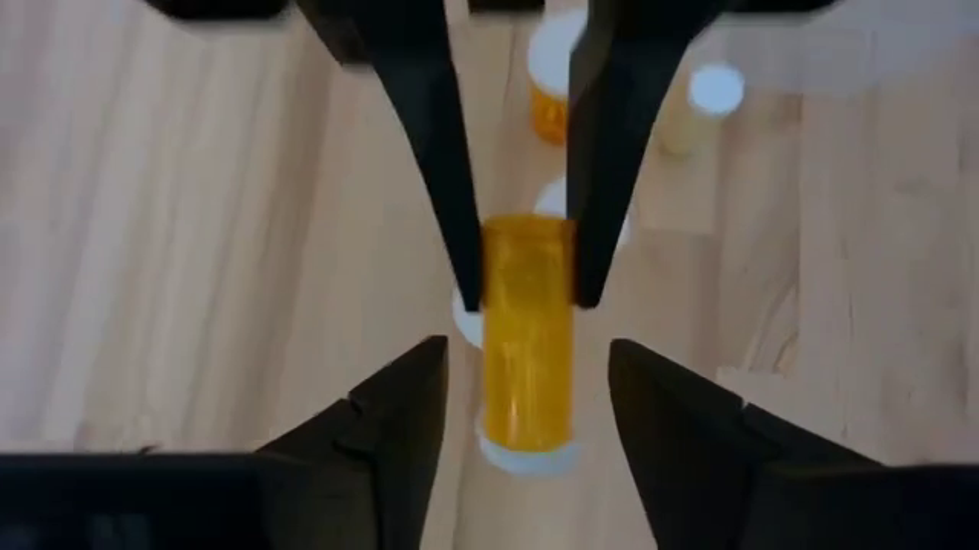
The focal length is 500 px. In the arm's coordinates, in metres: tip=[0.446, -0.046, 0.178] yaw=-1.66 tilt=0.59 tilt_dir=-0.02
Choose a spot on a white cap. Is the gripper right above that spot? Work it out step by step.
White cap: at (715, 93)
Spot straight below the gripper: (538, 366)
Offset right in the image ~ 0.096 m
Offset up in the image ~ 0.142 m
Image right, in the arm's axes = (cos(yaw), sin(yaw)) = (cos(-1.66), sin(-1.66)) = (-0.089, -0.996)
Image up, in the arm's axes = (-sin(yaw), cos(yaw)) = (0.996, -0.089)
Move = offset right * image right + offset up * image up = 0.096 * (-0.089, -0.996) + 0.142 * (0.996, -0.089) = (0.133, -0.108) m
Target = tip + move = (0.446, -0.046) + (0.133, -0.108) = (0.579, -0.154) m
Length of the move = sqrt(0.133**2 + (-0.108)**2) = 0.171 m
Lined up (within 0.02 m)? 0.171 >= 0.02, so no
